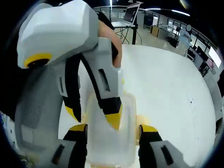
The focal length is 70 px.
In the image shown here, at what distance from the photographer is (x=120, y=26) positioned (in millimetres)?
411

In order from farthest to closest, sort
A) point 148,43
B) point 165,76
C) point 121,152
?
point 148,43 → point 165,76 → point 121,152

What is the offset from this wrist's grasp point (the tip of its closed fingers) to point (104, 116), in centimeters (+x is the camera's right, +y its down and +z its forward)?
(-3.5, 2.7, 8.5)

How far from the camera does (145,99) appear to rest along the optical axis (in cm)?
23.6

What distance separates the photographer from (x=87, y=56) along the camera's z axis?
69mm

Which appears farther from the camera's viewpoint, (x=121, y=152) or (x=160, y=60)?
(x=160, y=60)

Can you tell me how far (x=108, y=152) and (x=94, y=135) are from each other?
0.065 meters

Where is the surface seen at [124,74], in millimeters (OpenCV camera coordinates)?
(50, -64, 302)

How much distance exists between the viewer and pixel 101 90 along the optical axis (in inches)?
3.20

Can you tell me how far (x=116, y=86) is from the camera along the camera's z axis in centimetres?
7.7

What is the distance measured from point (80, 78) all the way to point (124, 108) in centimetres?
22.3

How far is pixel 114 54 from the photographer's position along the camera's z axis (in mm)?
82

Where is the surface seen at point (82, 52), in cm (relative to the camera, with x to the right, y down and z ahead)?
(-3.4, -4.1, 6.9)

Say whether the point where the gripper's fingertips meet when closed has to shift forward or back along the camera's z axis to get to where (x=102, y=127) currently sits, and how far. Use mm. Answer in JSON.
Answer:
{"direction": "forward", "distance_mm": 67}

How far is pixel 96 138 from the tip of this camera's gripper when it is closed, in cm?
11.4

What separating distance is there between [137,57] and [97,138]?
418 millimetres

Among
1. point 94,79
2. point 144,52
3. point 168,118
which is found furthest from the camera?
point 144,52

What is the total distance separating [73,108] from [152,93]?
25.5 cm

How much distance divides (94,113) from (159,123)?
216mm

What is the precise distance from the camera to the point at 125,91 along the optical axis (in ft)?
0.839

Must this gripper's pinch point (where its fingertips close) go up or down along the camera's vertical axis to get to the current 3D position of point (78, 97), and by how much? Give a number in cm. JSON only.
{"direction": "up", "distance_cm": 4.2}

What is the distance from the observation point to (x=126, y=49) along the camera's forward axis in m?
0.426

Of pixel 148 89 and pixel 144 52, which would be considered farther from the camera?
pixel 144 52

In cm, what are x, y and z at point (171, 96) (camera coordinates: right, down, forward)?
(24.4, 2.9, 23.3)

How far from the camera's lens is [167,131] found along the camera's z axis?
0.164 m

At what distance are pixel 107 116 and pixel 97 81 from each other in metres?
0.051

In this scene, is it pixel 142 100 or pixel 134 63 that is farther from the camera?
pixel 134 63
